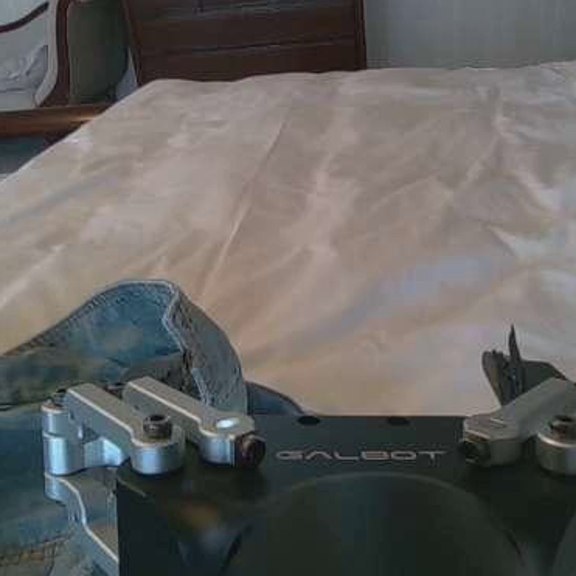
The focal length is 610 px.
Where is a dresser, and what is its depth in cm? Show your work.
Position in the image: (221, 17)
Edge pixels: (127, 25), (362, 5)
Apparent size = √((362 − 127)² + (25 − 5)²) = 236 px
Real size ≈ 113.6 cm
Depth = focal length × real size / apparent size = 610 × 113.6 / 236 = 293.6 cm
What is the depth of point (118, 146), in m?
1.089
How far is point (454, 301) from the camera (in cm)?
56.2
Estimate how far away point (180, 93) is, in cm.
140.2
